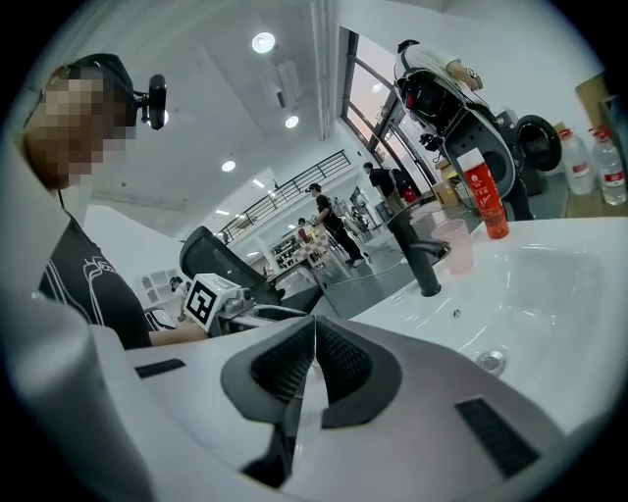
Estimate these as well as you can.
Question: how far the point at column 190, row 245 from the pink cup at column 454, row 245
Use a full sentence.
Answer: distance from the point at column 190, row 245 to the pink cup at column 454, row 245 is roughly 0.9 m

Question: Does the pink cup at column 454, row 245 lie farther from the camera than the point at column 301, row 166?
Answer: nope

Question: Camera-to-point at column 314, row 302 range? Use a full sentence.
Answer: The range from the camera to the point at column 314, row 302 is 0.8 m.

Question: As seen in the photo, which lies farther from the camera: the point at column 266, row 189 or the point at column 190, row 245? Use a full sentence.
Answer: Measured from the camera, the farther of the point at column 266, row 189 and the point at column 190, row 245 is the point at column 266, row 189.

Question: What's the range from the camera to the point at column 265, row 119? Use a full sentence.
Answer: Relative to the camera, the point at column 265, row 119 sits at a depth of 4.4 m.

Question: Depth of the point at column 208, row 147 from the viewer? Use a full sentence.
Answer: From the lens, the point at column 208, row 147 is about 4.2 m away.

